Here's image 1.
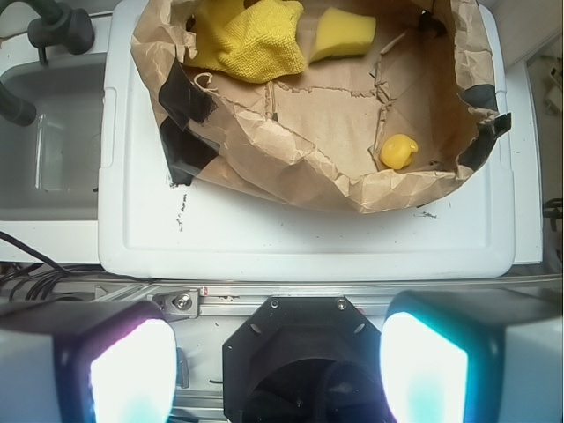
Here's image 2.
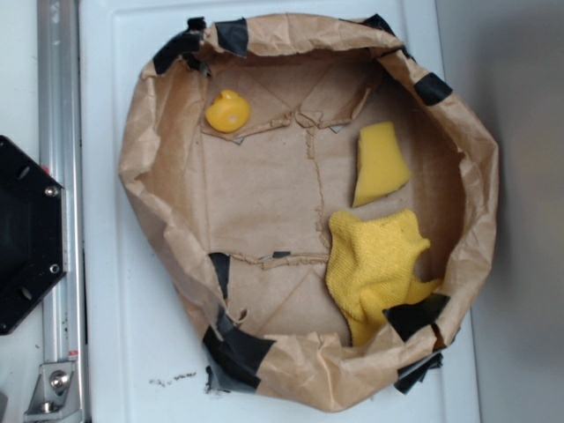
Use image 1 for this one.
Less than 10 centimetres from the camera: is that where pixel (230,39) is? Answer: No
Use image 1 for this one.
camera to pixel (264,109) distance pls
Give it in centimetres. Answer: From the lens, pixel (264,109) is about 27.9 centimetres away.
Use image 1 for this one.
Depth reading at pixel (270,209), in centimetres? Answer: Pixel (270,209) is at a depth of 28.2 centimetres.
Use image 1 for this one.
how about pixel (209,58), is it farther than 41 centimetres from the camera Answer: No
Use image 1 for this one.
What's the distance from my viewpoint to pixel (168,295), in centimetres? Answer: Seen from the camera, pixel (168,295) lies at a depth of 28.5 centimetres.
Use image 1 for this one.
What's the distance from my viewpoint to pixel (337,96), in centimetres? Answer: The picture puts pixel (337,96) at a depth of 28.1 centimetres.
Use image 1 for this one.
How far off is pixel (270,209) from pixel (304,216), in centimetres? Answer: Straight-line distance, pixel (304,216) to pixel (270,209): 3.3 centimetres.
